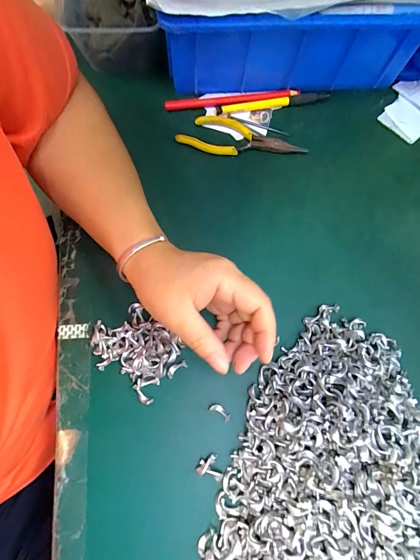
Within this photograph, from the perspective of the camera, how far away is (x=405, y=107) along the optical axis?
1.222ft

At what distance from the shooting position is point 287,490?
0.230m

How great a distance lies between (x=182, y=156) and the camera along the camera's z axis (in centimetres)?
37.0

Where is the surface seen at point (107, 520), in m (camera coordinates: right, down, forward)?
(-0.080, 0.188, 0.239)

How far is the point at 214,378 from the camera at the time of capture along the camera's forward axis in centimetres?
27.4

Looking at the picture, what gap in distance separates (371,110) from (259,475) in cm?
41.9

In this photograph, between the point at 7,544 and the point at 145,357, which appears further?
the point at 7,544

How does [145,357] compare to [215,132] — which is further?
[215,132]

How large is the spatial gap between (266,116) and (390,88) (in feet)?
0.534

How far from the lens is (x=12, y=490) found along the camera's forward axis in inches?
11.99

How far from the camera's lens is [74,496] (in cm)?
24.1

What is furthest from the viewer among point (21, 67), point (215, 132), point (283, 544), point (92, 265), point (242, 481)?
point (215, 132)

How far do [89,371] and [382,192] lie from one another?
372 millimetres

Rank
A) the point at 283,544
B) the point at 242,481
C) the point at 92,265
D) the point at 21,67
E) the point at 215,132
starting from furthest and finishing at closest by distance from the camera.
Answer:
the point at 215,132, the point at 92,265, the point at 242,481, the point at 283,544, the point at 21,67

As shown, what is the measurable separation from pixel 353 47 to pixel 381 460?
0.402m

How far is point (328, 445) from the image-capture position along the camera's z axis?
227mm

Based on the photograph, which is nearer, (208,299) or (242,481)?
(208,299)

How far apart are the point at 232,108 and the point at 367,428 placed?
0.354 meters

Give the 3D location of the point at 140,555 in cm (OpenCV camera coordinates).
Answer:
(-5.3, 21.2, 23.5)

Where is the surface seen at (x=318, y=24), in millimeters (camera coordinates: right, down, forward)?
(106, -251, 299)

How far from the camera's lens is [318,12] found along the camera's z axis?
30.0 centimetres

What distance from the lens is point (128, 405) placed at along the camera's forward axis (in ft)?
0.862
